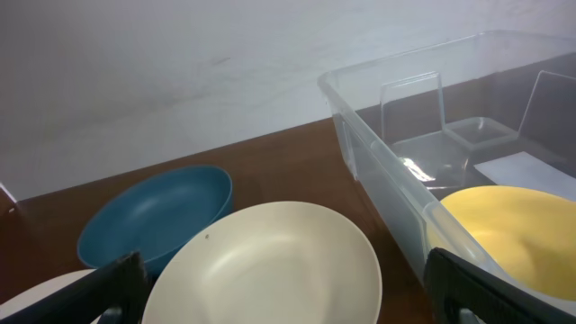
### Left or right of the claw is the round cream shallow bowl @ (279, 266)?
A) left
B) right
A

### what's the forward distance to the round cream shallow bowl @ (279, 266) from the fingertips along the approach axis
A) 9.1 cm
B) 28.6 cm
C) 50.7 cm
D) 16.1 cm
D

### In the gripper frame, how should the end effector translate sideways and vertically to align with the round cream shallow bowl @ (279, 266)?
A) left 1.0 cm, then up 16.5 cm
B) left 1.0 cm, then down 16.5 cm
B

